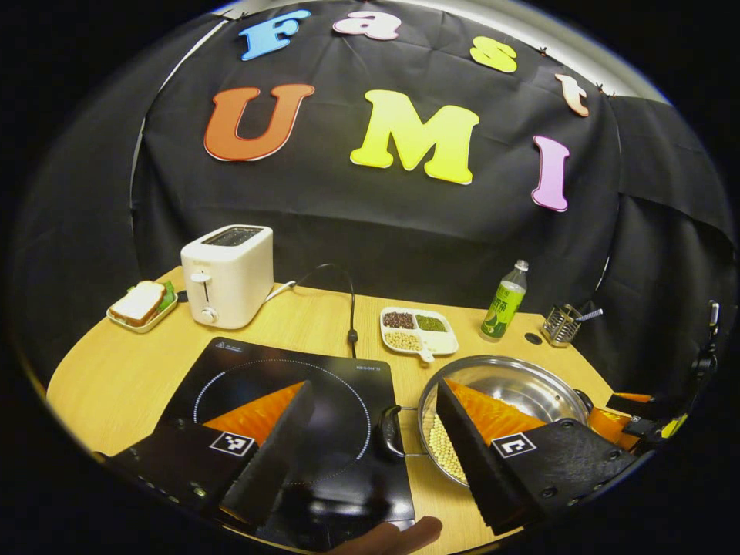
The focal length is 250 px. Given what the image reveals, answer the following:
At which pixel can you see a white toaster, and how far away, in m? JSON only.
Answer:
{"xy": [228, 274], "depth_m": 0.346}

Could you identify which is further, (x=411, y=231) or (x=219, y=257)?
(x=411, y=231)

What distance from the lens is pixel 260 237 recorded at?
1.476ft

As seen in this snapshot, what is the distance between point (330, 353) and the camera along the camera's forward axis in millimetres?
386

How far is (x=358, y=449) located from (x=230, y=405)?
0.495 feet

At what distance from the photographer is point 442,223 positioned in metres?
0.642

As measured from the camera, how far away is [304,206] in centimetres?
61.7

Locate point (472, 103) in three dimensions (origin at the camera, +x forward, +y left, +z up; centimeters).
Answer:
(49.0, -28.1, 57.0)

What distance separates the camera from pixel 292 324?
444 millimetres

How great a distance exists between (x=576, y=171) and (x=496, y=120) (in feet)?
1.217

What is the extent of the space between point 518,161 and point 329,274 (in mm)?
683

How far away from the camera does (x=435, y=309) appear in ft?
1.826

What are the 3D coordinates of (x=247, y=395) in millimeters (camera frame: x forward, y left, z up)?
(231, 145, -153)

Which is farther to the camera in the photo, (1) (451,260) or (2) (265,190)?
(1) (451,260)

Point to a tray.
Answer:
(142,329)

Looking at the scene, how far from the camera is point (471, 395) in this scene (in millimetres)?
121

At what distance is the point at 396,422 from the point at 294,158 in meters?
0.674

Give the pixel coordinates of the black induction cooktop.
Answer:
(276,385)

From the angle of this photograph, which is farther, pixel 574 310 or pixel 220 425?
pixel 574 310

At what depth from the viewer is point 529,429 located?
0.071 meters
